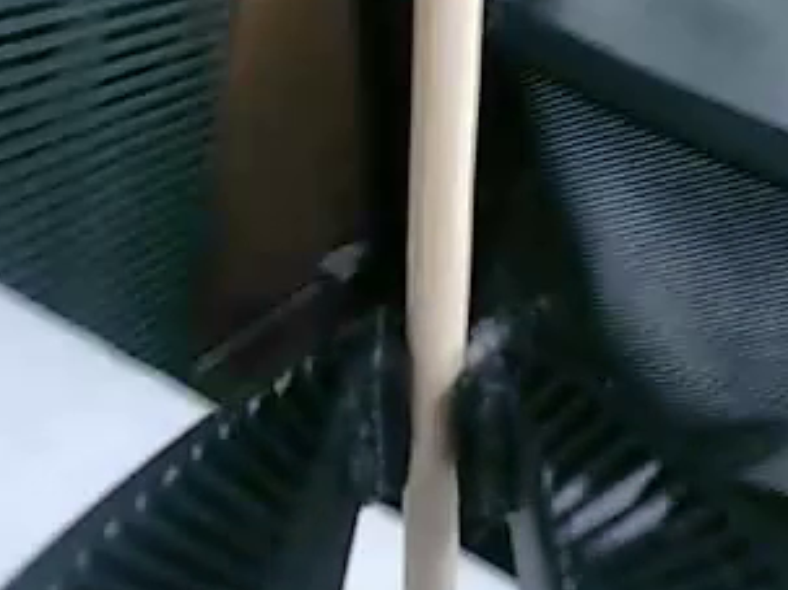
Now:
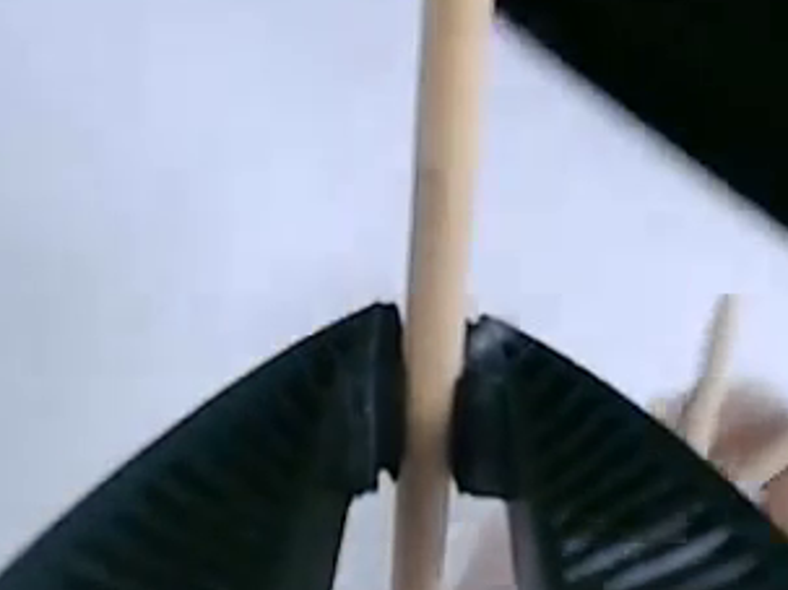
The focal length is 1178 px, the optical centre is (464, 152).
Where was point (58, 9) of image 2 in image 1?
out of view
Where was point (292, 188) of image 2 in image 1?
out of view
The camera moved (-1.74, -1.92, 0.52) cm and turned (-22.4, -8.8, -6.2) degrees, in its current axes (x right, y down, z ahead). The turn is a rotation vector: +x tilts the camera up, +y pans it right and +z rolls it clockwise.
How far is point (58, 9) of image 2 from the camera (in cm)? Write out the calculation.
In image 1: out of view, so can't triangulate
Depth by eye ≈ 48.8 cm
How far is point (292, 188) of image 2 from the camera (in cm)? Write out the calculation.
In image 1: out of view, so can't triangulate
Depth by eye ≈ 45.4 cm
